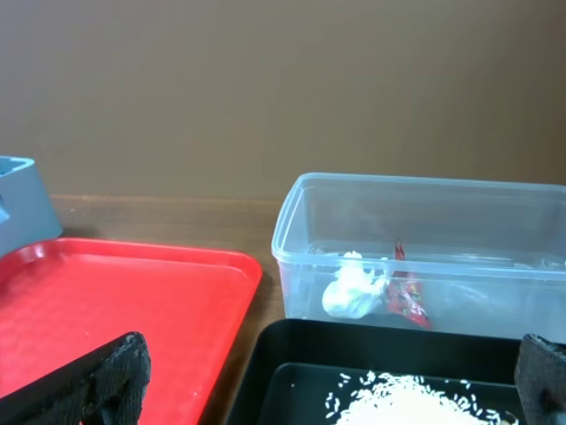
Right or left: which way to slide the gripper toward the black tray at (308, 350)?
left
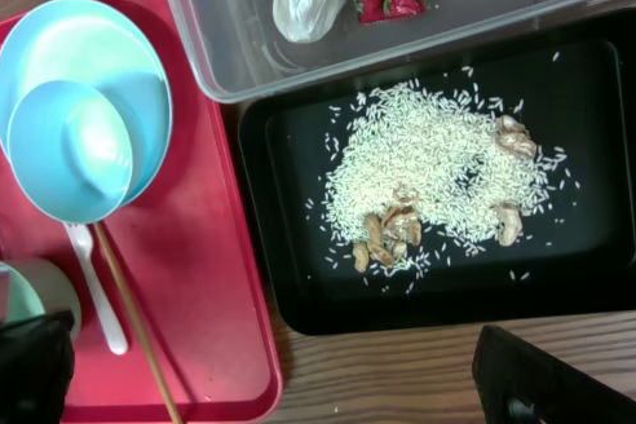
Right or left: which way to slide the gripper toward the black tray at (603, 96)?
right
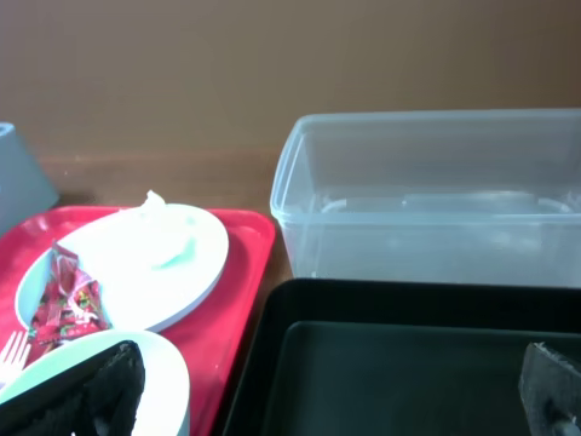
Right or left: which way to slide the gripper toward the black tray at (385, 357)?
right
